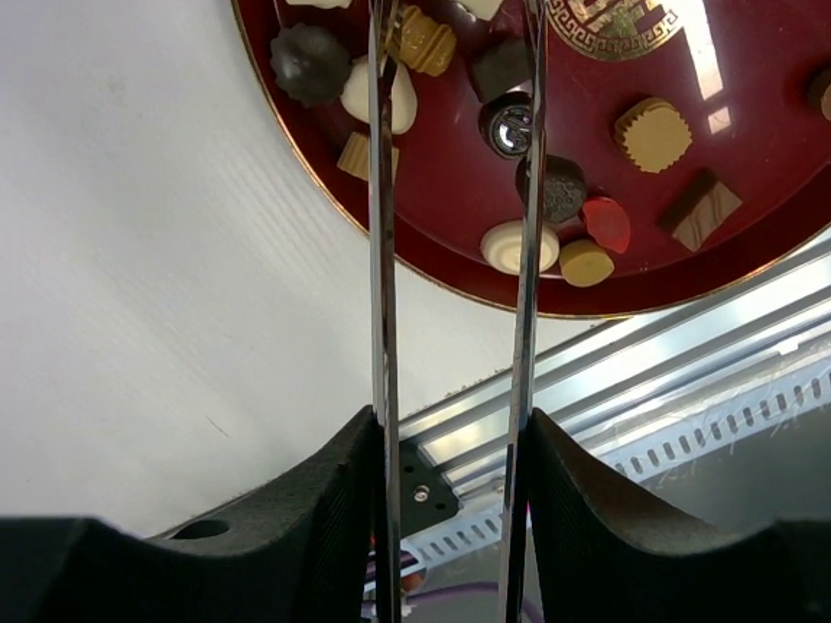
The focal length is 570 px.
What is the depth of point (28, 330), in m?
0.29
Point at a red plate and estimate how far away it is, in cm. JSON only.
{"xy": [746, 55], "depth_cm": 24.5}
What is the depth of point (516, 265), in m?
0.28
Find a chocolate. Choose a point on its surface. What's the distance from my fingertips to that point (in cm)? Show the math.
Where the fingertips would meet: pixel (451, 418), depth ≈ 14.9 cm
Chocolate: pixel (309, 62), depth ≈ 21.5 cm
Ahead = object depth - fingertip depth = 21.5 - 14.9 = 6.6 cm
Right of the fingertips ≈ -5.6 cm
Down from the fingertips ≈ -12.7 cm
Straight-line distance = √(ahead² + right² + down²) = √(6.6² + (-5.6)² + (-12.7)²) = 15.4 cm
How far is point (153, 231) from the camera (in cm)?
27.2
